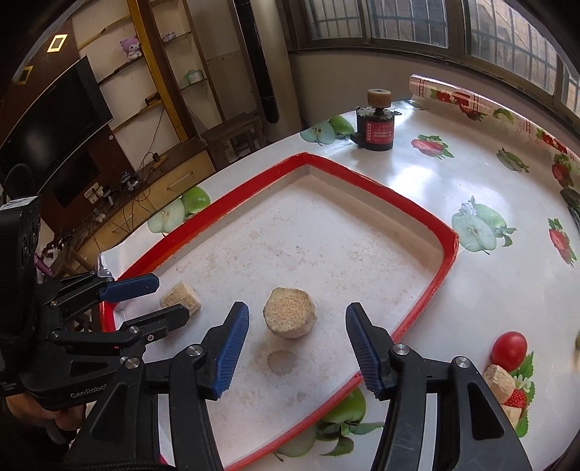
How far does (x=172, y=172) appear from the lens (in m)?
1.406

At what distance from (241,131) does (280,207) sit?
1.331 metres

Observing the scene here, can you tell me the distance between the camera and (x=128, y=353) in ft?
0.294

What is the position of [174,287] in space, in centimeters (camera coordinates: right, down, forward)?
(-10.3, 3.2, 16.9)

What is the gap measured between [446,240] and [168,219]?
314mm

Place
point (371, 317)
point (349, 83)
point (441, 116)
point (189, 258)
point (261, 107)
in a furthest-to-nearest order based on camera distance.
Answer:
point (261, 107) → point (349, 83) → point (441, 116) → point (189, 258) → point (371, 317)

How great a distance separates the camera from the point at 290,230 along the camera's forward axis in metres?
0.219

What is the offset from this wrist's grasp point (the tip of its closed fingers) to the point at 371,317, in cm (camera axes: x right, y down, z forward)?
(5.6, 1.4, 2.7)

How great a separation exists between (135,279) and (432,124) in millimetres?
533

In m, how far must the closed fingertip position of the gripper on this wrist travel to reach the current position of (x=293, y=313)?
0.012

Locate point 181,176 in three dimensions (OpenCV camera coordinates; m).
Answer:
(-0.865, -0.556, 1.469)

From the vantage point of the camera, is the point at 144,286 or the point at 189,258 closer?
the point at 144,286

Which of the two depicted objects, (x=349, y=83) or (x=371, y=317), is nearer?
(x=371, y=317)

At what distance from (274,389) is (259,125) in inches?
61.82

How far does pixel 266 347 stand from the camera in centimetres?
15.5

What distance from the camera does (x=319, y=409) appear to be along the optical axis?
106mm

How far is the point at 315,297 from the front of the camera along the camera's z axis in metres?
0.173

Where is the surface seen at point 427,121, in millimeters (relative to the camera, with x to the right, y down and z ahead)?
(271, -262, 343)

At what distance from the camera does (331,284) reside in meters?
0.177

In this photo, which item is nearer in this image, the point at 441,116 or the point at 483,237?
the point at 483,237

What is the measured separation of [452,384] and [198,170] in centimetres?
180.9

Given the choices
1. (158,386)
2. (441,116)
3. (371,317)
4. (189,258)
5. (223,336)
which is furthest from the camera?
(441,116)

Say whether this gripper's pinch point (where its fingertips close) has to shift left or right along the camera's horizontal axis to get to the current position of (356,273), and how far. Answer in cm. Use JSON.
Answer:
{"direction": "right", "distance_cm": 5.0}

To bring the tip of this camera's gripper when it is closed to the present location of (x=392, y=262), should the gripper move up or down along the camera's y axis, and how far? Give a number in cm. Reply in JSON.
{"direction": "up", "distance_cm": 2.5}

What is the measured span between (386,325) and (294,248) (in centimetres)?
10.5

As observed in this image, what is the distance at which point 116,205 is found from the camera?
1252mm

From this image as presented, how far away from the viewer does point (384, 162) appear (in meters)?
0.274
